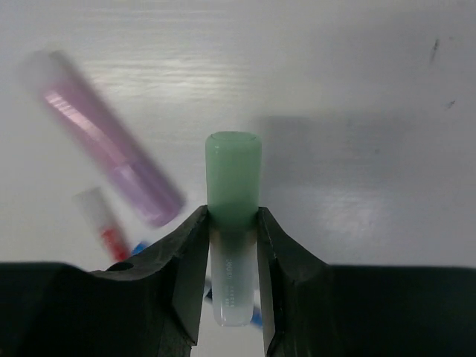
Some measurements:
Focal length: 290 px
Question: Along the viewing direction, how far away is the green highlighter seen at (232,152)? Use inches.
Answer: 4.6

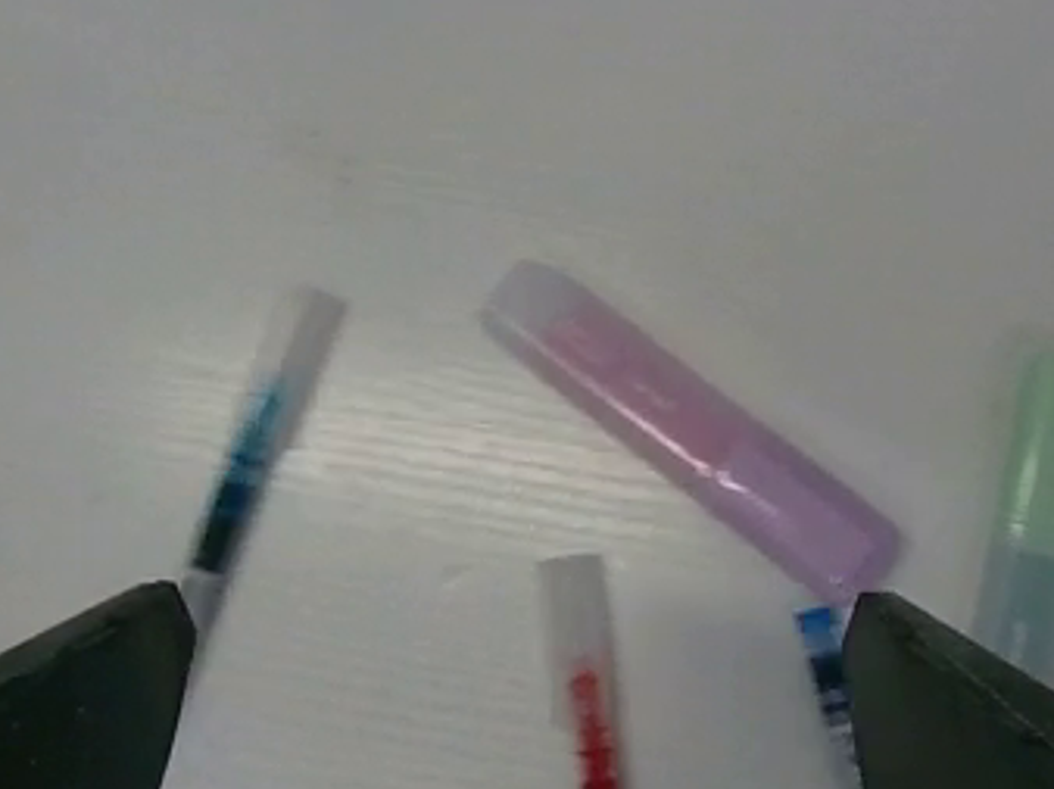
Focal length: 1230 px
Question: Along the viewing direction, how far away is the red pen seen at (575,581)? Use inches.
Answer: 12.3

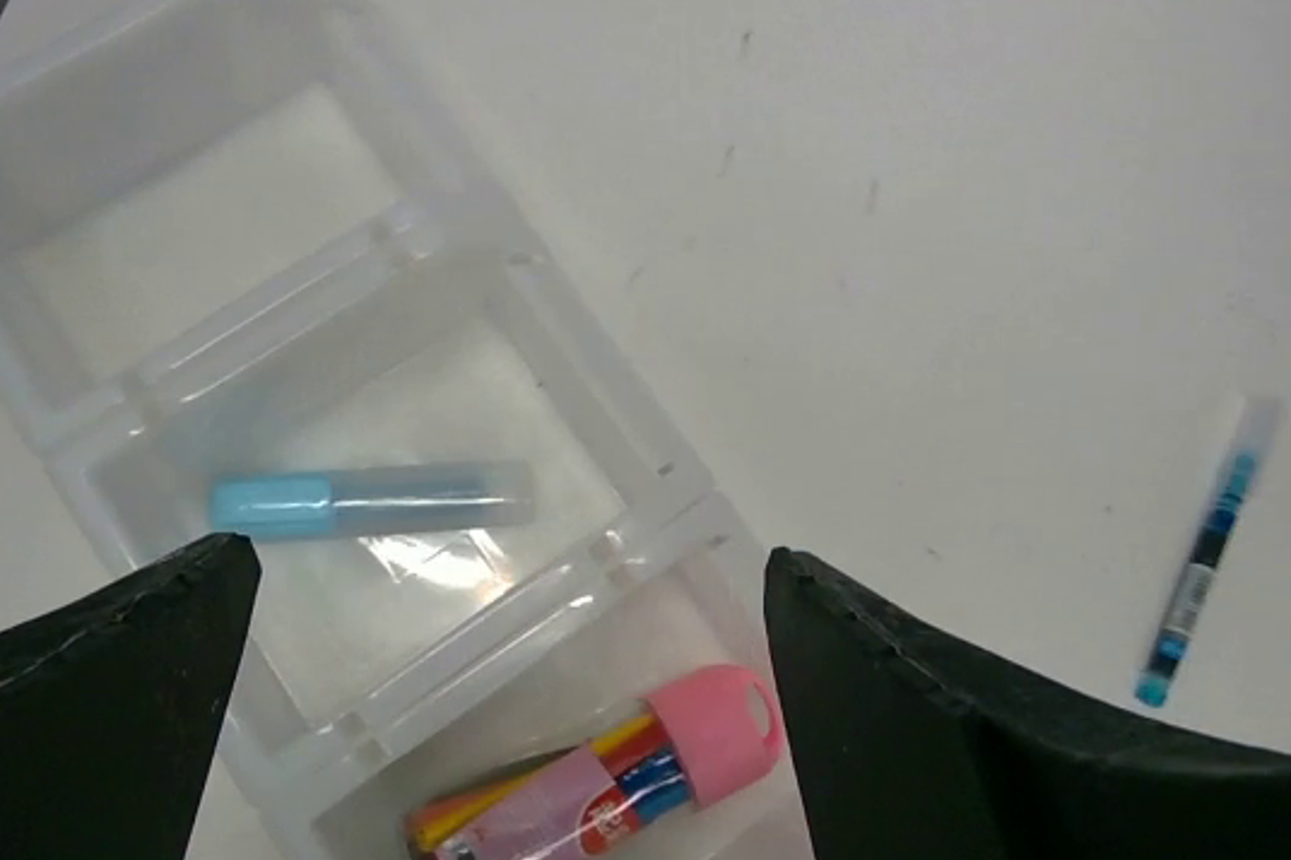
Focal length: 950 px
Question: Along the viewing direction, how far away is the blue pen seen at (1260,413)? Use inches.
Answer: 15.5

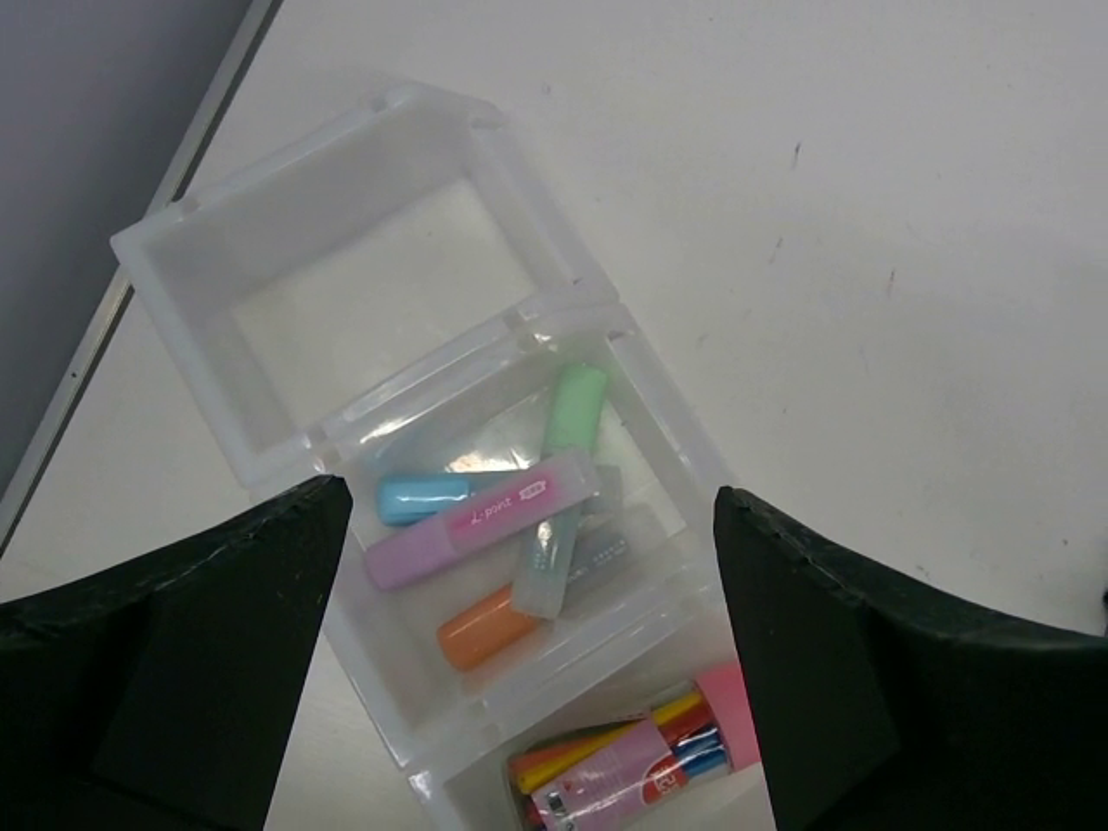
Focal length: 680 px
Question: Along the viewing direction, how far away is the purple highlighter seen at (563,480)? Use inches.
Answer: 11.6

